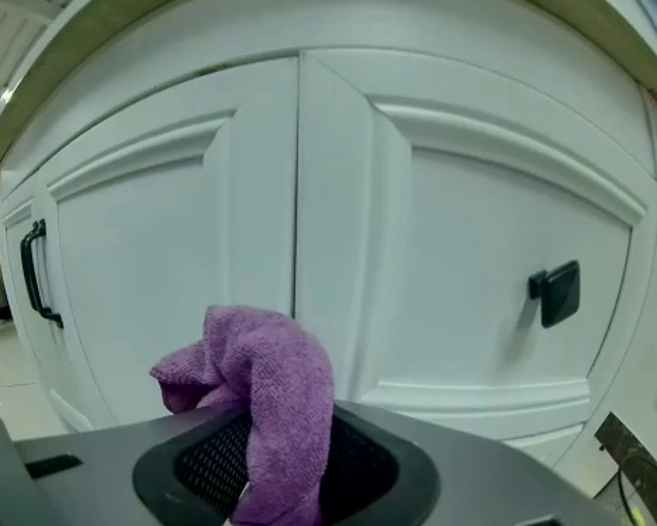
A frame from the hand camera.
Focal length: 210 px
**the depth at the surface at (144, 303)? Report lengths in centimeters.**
Roughly 10.5 centimeters from the viewpoint.

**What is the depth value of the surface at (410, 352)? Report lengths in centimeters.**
About 10.1 centimeters.

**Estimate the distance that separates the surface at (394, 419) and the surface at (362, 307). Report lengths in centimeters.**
Estimated: 5.0 centimeters.

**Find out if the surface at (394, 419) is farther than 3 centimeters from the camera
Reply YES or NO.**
YES

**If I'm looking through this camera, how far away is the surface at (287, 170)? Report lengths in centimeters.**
About 8.7 centimeters.

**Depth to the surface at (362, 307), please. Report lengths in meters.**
0.095 meters from the camera.

